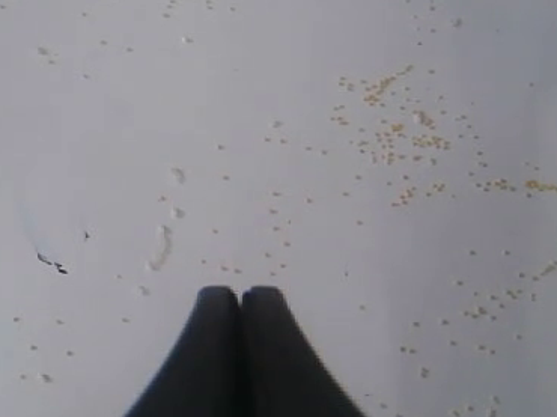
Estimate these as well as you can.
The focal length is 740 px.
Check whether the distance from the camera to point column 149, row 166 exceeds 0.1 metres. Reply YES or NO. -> YES
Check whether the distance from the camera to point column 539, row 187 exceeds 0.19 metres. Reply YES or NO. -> YES
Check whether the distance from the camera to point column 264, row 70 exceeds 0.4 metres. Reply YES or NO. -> NO
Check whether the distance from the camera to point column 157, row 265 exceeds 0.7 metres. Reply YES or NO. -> NO
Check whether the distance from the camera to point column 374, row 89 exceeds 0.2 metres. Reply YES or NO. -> YES
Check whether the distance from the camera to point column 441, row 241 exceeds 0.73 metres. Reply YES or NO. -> NO
